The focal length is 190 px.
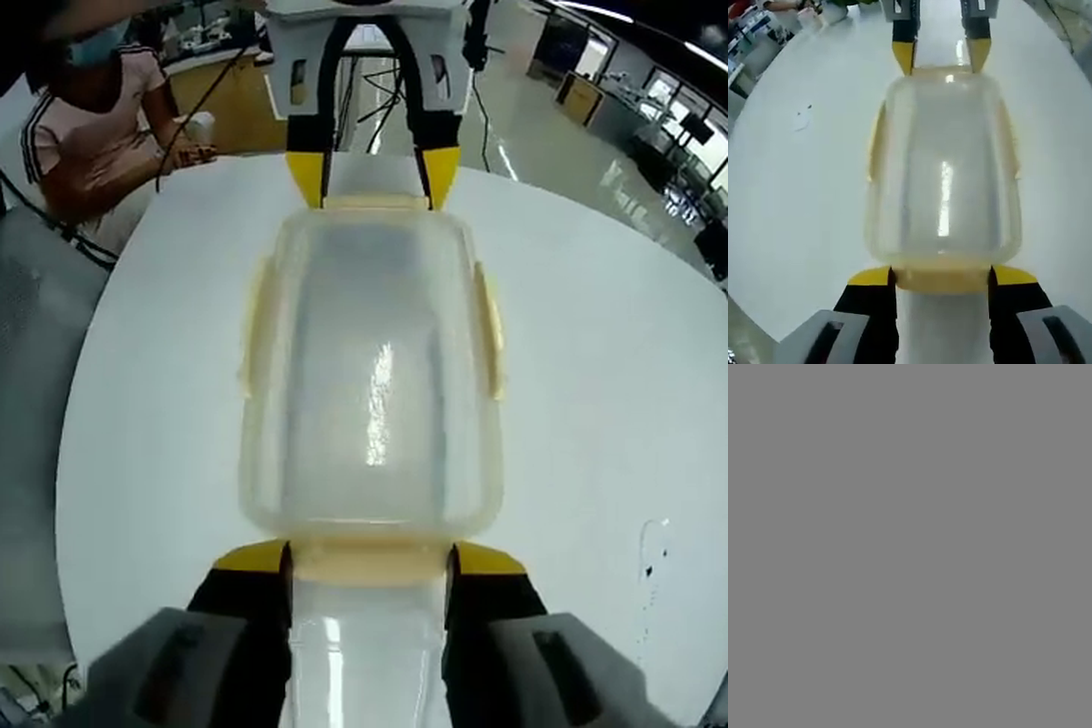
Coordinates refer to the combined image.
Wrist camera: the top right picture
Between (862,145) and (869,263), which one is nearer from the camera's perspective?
(869,263)

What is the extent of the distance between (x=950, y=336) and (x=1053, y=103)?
14.33 inches

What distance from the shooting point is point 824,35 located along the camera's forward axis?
0.551 m

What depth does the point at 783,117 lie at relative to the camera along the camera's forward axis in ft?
1.280

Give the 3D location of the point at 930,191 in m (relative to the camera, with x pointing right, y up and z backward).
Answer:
(0.022, -0.010, -0.210)

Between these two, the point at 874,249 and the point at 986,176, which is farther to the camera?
the point at 874,249

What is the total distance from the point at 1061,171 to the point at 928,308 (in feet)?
0.784

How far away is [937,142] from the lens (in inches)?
8.37

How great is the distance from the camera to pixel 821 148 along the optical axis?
1.012 ft

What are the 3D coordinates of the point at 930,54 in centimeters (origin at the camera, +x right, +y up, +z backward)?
(3.1, 25.1, -32.2)

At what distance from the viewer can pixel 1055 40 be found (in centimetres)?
26.9

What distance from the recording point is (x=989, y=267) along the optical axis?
10.0 cm

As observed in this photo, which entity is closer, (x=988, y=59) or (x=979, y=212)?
(x=979, y=212)

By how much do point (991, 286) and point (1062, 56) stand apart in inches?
18.05

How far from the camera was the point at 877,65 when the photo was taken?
1.149 ft

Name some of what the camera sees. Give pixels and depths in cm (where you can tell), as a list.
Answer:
- clear plastic food container (942, 172)
- round white table (780, 204): 30.0 cm

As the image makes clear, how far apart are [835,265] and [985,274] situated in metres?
0.210

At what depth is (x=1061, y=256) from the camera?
16.3cm
